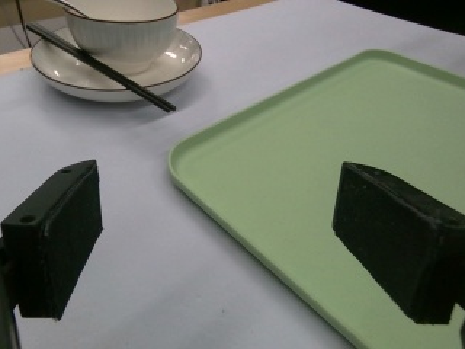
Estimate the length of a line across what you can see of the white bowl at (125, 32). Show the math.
Real size ≈ 9.9 cm
Opposite edges: (73, 37), (173, 37)
Apparent size = 173 - 73 = 100 px
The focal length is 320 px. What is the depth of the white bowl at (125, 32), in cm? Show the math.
Distance from the camera = focal length · real size / apparent size = 320 · 9.9 / 100 = 31.7 cm
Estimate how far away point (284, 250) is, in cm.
20.0
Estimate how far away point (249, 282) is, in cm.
18.9
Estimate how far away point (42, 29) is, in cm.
33.1
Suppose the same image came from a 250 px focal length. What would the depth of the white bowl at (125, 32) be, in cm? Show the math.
Distance from the camera = focal length · real size / apparent size = 250 · 9.9 / 100 = 24.8 cm
